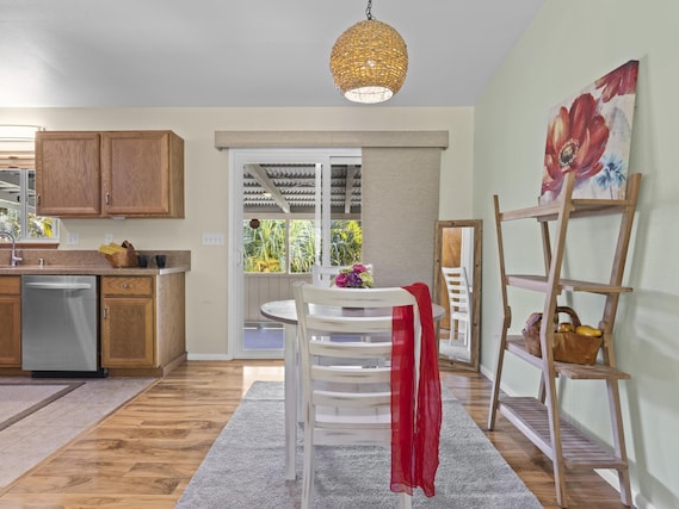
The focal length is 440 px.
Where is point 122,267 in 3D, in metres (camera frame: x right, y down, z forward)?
(-1.87, 0.11, 3.77)

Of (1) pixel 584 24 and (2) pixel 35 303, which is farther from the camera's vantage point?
(2) pixel 35 303

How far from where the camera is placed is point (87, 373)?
3.52 meters

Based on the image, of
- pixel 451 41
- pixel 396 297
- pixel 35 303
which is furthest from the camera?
pixel 35 303

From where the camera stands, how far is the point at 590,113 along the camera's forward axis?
1.99 m

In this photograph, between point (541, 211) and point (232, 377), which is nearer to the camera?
point (541, 211)

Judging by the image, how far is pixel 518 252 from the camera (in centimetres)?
287

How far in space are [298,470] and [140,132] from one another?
9.93ft

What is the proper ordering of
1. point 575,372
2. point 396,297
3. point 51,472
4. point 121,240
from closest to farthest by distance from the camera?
point 396,297 → point 575,372 → point 51,472 → point 121,240

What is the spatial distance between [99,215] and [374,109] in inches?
103

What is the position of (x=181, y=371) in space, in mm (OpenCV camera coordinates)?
(-1345, 999, 3736)

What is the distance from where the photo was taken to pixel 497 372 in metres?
2.40

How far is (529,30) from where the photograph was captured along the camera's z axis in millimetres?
2769

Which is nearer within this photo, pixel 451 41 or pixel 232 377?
pixel 451 41

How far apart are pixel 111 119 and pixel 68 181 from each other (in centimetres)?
75

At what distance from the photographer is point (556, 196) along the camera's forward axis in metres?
2.21

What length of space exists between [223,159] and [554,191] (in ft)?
9.64

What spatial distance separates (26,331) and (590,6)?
433cm

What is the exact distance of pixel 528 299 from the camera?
2.74 meters

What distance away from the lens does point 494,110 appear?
345cm

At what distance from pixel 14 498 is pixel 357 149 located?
134 inches

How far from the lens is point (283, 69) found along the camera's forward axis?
333 cm

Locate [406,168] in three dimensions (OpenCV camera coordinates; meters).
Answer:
(0.62, -0.79, 4.02)
